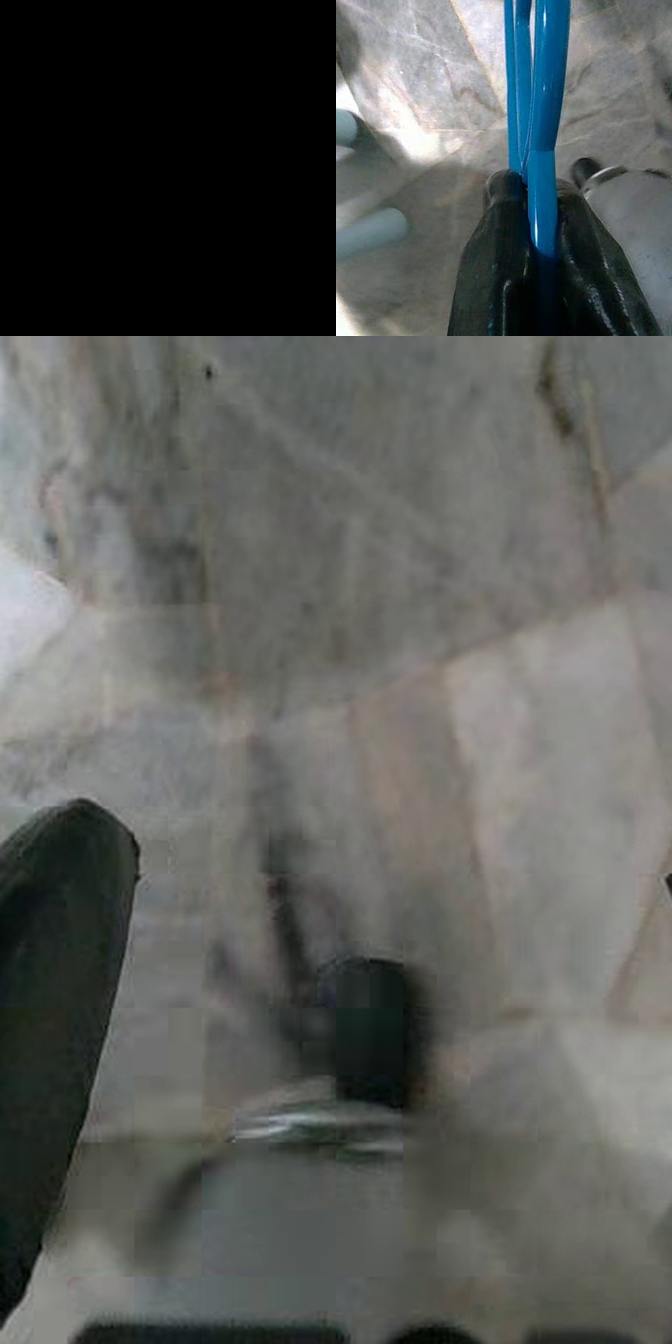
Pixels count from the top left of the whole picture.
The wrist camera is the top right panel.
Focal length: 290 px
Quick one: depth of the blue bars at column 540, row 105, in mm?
approx. 64 mm
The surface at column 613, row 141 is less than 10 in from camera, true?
nope
